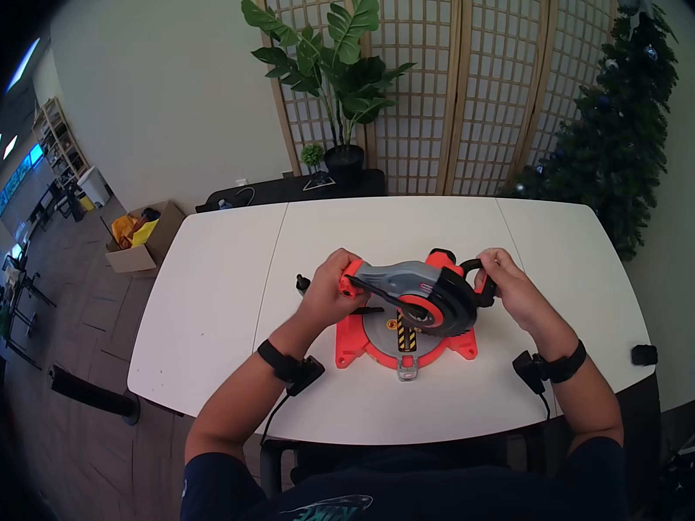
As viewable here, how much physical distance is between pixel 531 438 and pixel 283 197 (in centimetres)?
127.2

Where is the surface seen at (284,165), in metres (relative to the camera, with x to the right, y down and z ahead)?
(-0.379, -0.551, 1.464)

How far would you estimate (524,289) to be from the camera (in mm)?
273

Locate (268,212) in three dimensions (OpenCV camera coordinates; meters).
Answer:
(-0.228, -0.137, 0.732)

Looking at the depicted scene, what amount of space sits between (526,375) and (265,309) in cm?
50.3

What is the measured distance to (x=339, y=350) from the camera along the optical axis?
44.7cm

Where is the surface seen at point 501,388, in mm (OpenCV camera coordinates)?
(269, 230, 375)

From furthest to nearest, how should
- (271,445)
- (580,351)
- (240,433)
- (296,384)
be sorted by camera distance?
(271,445)
(296,384)
(240,433)
(580,351)

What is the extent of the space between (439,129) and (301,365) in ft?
3.82

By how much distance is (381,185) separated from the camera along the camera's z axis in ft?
4.24

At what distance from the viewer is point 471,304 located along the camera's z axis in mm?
284

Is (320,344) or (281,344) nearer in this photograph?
(281,344)

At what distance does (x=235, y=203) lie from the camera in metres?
1.27

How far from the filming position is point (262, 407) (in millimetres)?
315

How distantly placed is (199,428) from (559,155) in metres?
1.34

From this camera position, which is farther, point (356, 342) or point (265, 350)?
point (356, 342)

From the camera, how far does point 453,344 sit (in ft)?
1.40

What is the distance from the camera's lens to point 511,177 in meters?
1.21

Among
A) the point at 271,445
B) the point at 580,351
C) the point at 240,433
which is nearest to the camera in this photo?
the point at 580,351

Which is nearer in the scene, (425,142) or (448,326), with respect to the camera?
(448,326)

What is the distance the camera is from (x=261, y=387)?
12.30 inches

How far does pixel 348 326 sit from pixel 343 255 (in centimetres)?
15.3

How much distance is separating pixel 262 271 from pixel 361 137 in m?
0.88
